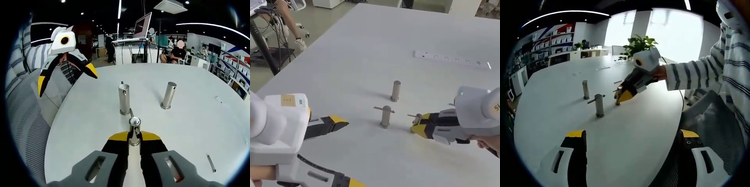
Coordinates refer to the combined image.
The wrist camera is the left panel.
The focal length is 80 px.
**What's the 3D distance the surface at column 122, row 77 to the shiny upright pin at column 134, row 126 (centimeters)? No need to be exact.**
27cm

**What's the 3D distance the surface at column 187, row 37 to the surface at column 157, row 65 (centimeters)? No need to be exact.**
609cm

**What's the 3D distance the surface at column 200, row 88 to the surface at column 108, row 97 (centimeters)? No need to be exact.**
37cm

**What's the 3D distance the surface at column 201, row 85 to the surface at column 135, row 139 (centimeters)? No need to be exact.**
40cm

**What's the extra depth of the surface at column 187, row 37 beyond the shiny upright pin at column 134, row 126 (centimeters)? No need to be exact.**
345cm

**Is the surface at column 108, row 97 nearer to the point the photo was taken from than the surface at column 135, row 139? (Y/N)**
N

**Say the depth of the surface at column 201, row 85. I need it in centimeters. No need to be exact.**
29cm

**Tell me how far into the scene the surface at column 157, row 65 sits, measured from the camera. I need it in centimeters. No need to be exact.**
50cm

